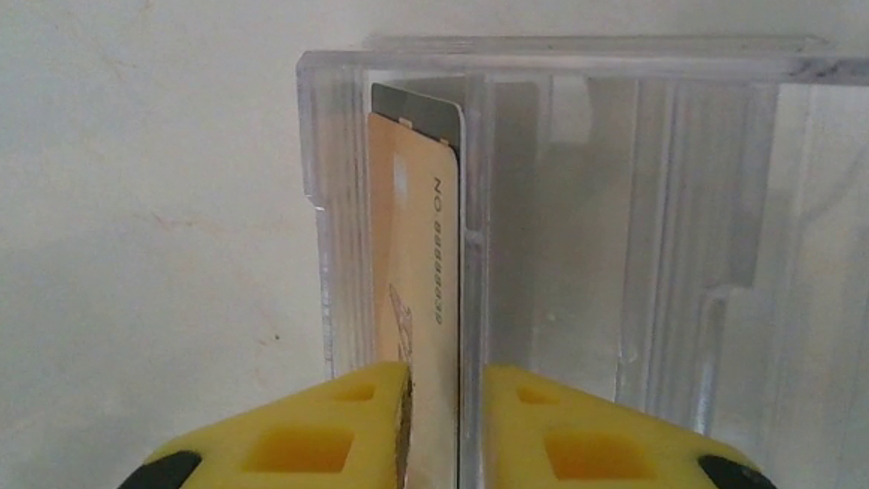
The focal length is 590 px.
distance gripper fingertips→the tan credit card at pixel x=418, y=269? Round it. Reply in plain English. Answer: Something like 1 inch.
